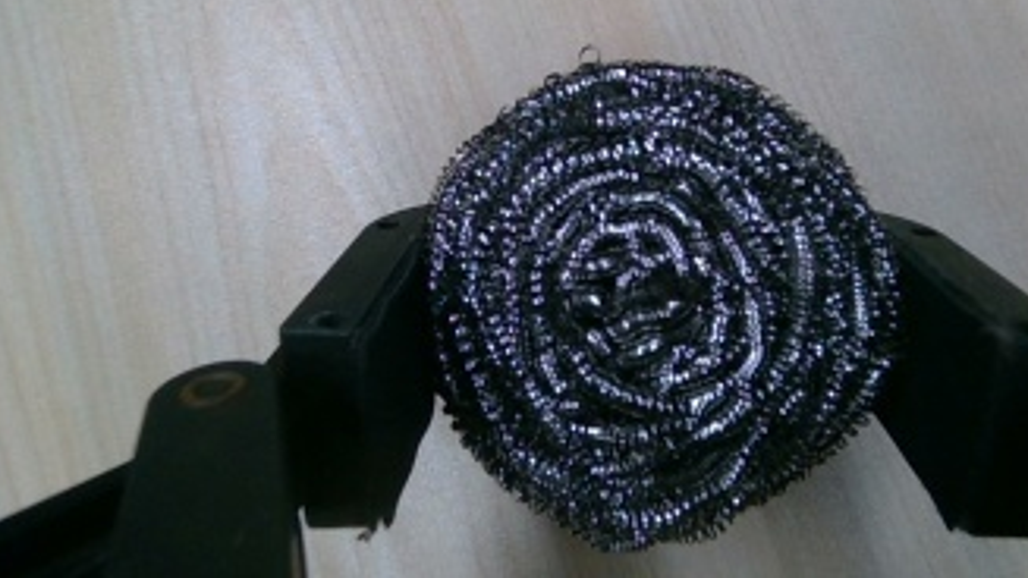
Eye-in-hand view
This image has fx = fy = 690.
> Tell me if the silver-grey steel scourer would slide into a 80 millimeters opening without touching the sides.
yes
